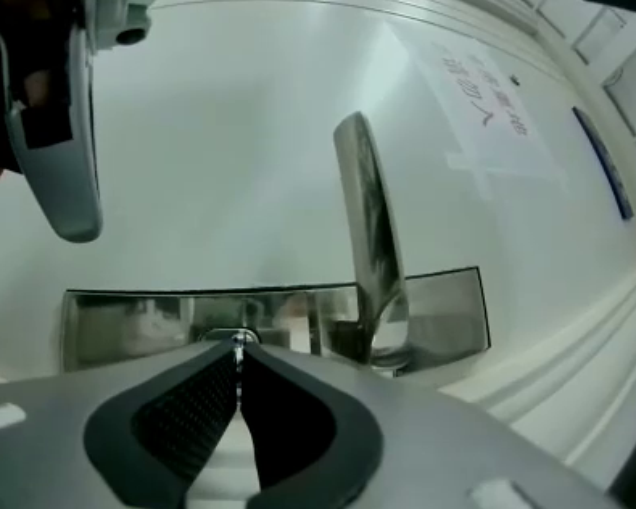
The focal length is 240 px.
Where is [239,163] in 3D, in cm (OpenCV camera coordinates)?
(-6.3, -7.6, 18.4)

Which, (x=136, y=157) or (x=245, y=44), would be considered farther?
(x=245, y=44)

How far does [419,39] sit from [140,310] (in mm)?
511

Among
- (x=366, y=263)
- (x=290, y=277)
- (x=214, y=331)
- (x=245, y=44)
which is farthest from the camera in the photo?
(x=245, y=44)

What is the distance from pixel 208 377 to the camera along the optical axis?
83 mm

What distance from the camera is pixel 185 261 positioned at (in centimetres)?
15.7

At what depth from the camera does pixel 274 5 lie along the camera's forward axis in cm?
25.4

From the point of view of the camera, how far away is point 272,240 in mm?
178

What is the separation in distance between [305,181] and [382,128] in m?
0.11

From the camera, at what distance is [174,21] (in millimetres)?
205

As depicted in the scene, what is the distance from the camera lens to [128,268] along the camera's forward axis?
144mm

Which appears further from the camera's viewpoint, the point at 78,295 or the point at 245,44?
the point at 245,44

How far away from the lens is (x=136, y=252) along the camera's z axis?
14.8 centimetres

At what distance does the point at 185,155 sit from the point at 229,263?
103mm

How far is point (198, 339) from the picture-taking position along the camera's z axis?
0.469 feet

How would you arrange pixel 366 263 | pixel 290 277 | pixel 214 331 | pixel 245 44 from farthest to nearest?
pixel 245 44
pixel 290 277
pixel 214 331
pixel 366 263

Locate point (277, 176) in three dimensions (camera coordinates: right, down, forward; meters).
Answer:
(-0.031, -0.064, 0.190)

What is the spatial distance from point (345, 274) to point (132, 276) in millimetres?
159

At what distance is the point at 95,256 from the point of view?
0.450ft

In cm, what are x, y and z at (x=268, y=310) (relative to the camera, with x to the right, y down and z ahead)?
(-3.3, 3.8, 16.3)

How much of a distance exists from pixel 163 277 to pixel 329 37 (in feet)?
1.14

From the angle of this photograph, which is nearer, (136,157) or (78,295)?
(78,295)

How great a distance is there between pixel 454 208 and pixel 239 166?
20.4cm
